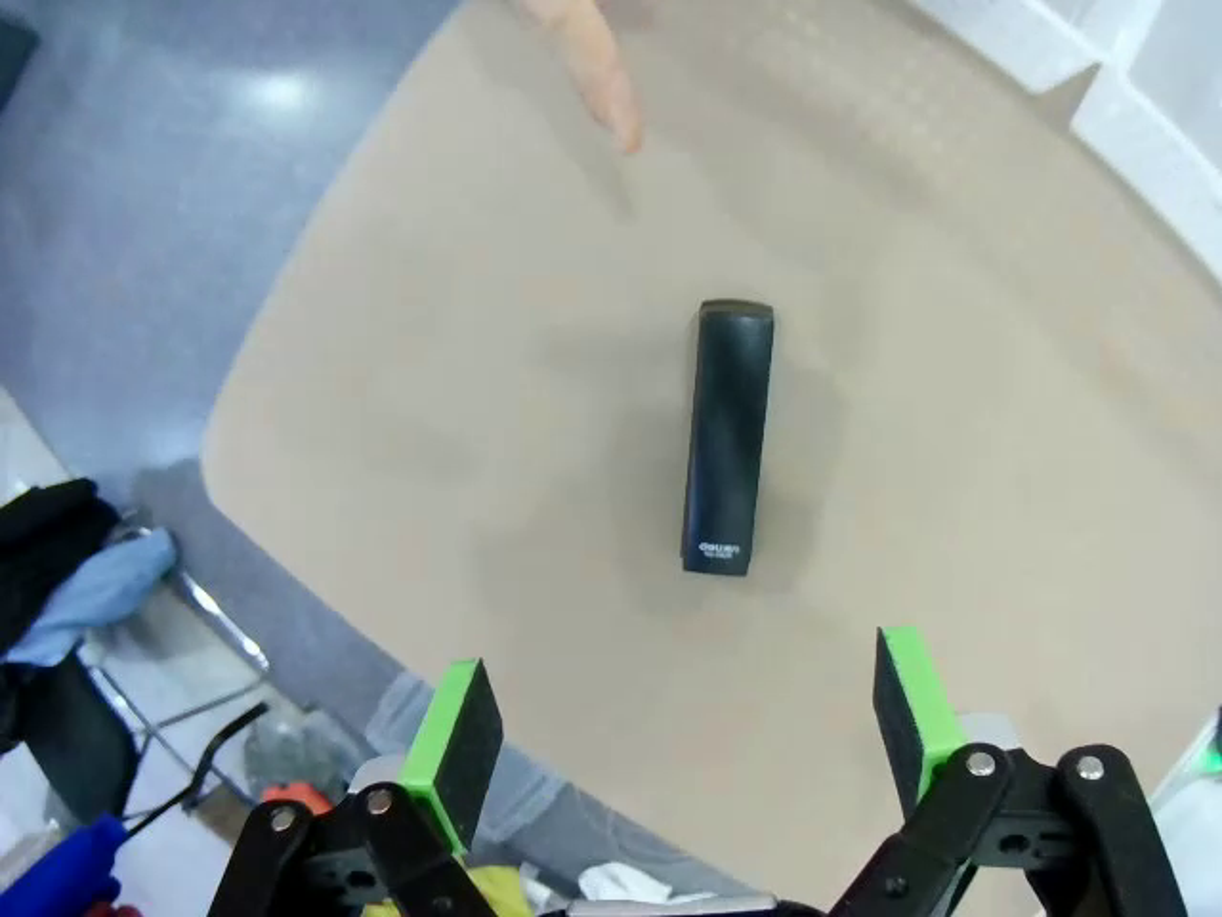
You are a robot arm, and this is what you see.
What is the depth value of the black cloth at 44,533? 1.131 meters
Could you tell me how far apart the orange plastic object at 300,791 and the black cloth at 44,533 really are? 0.789 meters
